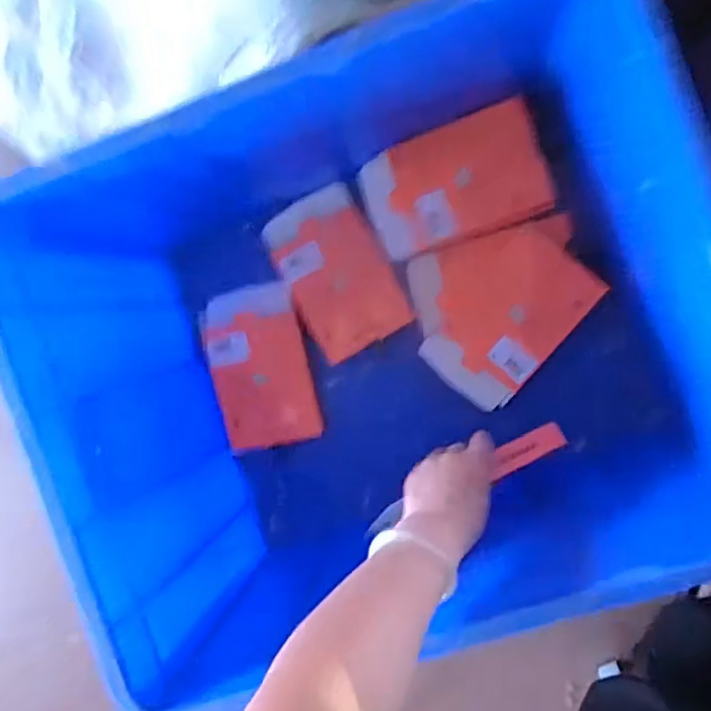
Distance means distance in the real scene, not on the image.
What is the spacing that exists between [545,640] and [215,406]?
1.861 feet

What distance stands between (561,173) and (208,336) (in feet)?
1.63

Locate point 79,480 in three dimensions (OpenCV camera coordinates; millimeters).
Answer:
(-247, 111, 577)

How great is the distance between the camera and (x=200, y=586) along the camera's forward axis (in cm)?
70.4

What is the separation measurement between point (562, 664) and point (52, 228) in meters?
0.84

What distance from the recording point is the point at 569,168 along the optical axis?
2.285ft

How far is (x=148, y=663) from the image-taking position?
1.903 feet

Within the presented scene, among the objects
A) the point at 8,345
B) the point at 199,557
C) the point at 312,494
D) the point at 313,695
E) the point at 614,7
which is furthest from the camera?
the point at 312,494

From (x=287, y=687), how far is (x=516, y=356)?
516mm

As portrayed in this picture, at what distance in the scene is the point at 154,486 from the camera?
688 millimetres

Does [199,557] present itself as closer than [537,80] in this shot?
No

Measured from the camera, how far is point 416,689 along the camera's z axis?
0.89 m

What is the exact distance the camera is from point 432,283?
2.632 feet

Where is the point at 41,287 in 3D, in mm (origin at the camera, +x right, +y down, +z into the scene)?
(-301, -66, 610)

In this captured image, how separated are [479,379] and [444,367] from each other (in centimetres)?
4.6

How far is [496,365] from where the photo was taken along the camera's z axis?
2.534ft

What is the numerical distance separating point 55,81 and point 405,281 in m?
0.46

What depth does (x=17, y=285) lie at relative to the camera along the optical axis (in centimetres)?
58.3

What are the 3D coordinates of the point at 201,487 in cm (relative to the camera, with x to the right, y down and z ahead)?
(-18.5, 15.8, 76.8)

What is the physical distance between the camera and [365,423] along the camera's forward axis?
2.771 feet

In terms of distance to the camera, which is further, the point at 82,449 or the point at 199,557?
the point at 199,557

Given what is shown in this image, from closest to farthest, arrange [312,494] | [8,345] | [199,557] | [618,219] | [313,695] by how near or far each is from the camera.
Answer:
[313,695] → [8,345] → [618,219] → [199,557] → [312,494]
